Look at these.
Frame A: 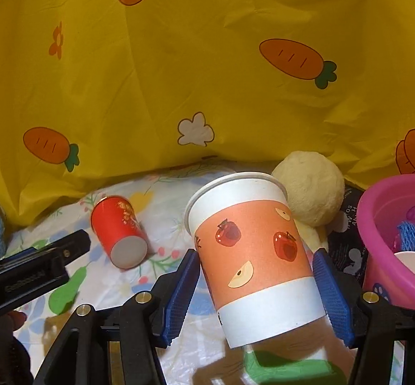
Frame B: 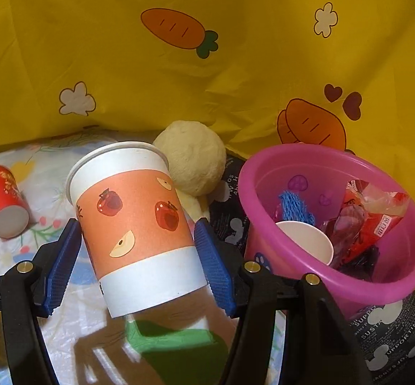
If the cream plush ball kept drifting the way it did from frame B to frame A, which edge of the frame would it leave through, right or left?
right
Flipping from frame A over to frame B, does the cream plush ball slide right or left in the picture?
left
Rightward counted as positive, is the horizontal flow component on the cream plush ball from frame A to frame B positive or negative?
negative
